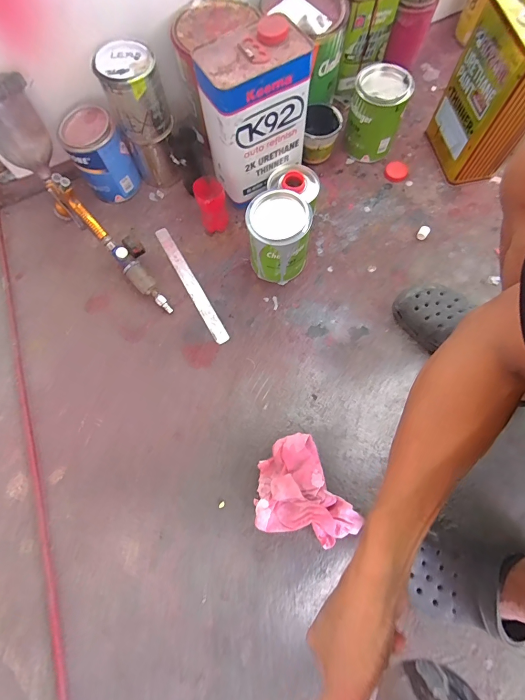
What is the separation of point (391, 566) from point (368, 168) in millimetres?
760

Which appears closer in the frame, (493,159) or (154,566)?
(154,566)

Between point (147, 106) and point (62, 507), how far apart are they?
0.698m

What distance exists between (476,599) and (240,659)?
13.29 inches

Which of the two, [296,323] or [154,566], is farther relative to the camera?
[296,323]

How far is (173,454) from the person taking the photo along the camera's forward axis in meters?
0.575

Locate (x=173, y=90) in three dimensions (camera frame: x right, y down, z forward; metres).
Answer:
(-0.186, -0.547, 0.711)

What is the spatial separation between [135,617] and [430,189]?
37.44 inches

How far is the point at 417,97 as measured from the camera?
2.617 feet

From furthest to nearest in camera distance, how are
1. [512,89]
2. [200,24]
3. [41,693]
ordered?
[200,24]
[512,89]
[41,693]

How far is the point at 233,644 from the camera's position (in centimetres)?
49.3

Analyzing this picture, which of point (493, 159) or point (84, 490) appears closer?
point (84, 490)

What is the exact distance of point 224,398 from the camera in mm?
599

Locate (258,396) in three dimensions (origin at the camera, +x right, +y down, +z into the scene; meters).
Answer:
(-0.006, 0.082, 0.598)

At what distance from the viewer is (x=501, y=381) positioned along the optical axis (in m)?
0.270

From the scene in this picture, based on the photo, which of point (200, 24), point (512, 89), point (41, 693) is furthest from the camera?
point (200, 24)

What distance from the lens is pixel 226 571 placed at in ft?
1.691

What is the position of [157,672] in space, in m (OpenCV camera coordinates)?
(-0.152, 0.467, 0.489)

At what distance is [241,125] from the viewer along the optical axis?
1.794 ft

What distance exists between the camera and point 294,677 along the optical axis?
0.485 m

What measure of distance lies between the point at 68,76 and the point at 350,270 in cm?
63.5

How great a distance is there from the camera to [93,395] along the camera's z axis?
608 millimetres

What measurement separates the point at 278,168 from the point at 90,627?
2.743 ft
